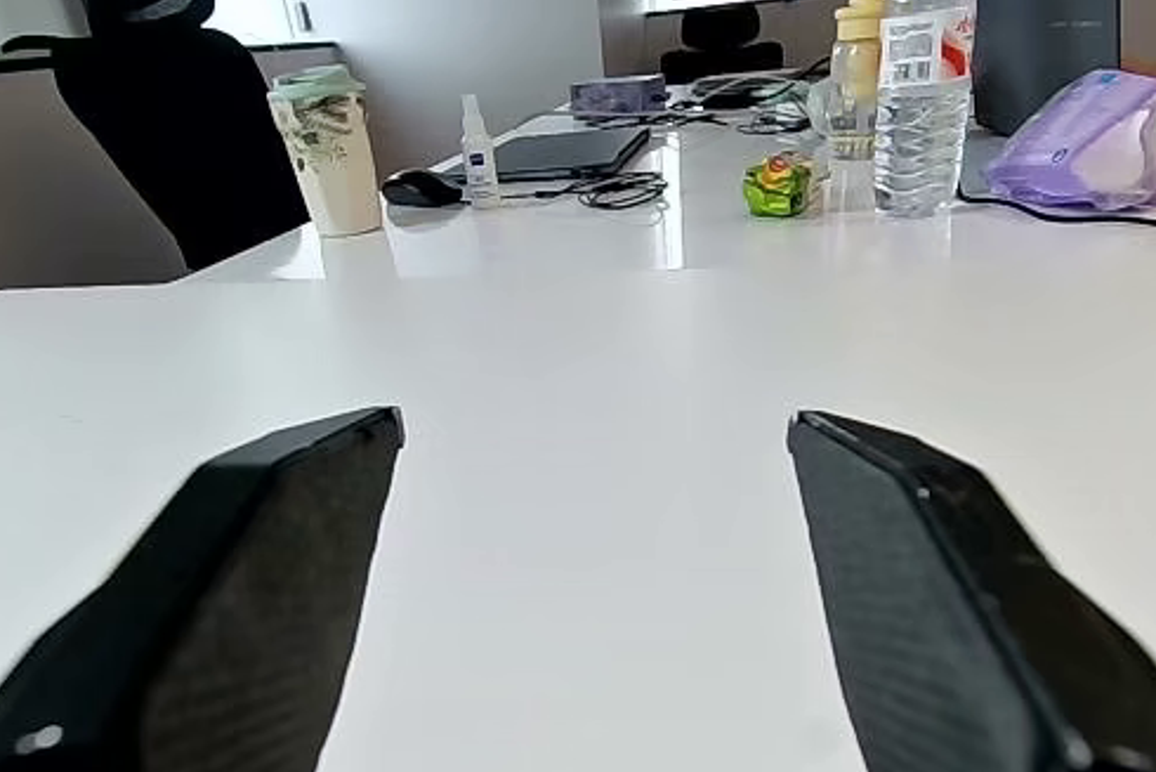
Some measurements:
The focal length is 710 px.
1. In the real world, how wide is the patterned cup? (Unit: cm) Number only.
7.4
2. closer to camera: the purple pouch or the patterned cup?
purple pouch
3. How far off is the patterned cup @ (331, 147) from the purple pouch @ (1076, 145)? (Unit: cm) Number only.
64.8
